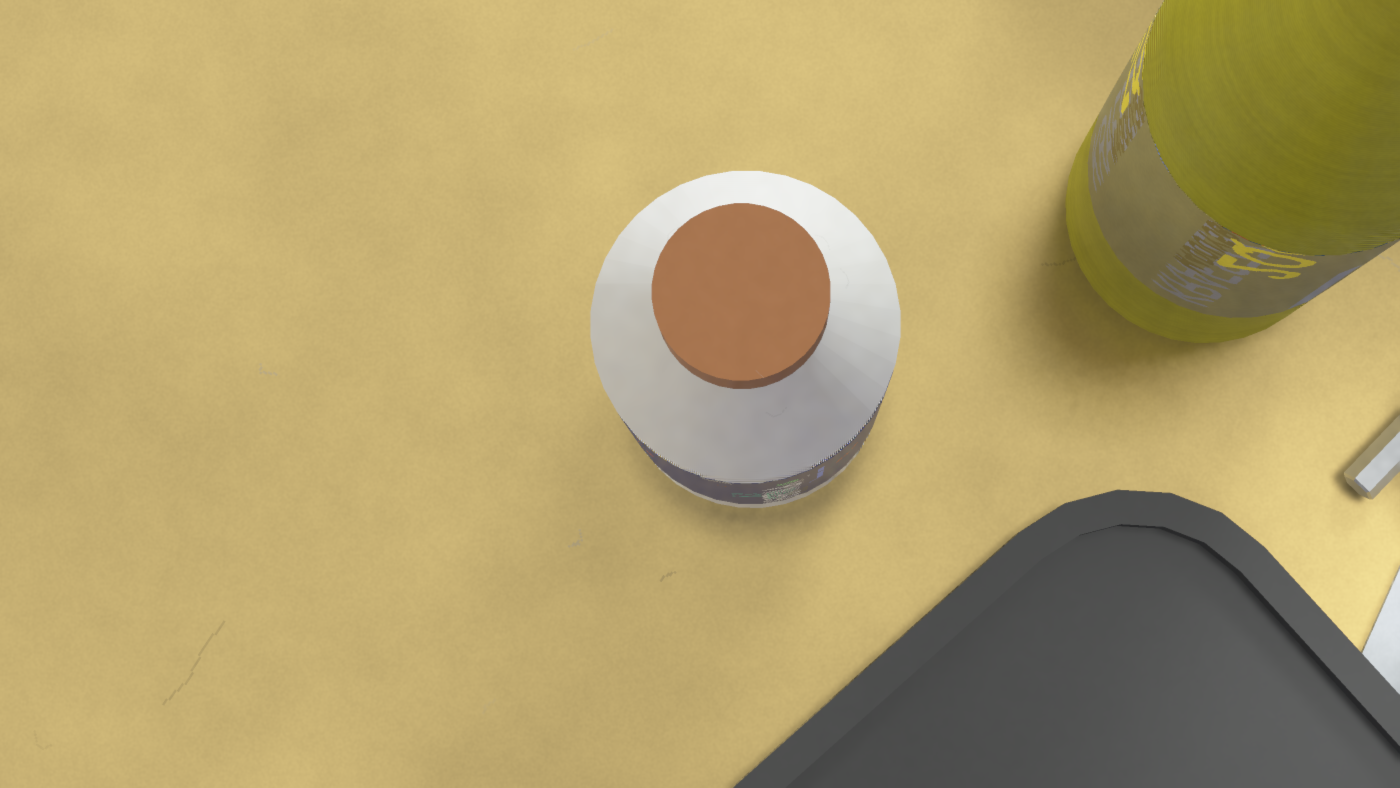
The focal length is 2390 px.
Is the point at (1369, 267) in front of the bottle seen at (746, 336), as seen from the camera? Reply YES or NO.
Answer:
NO
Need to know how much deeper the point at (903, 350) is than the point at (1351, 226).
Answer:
14.1 centimetres
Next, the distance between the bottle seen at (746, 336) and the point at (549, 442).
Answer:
13.5 centimetres
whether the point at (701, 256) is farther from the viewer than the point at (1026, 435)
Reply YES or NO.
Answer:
NO
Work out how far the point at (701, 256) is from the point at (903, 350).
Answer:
13.3 centimetres
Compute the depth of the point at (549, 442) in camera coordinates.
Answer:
52.5 centimetres
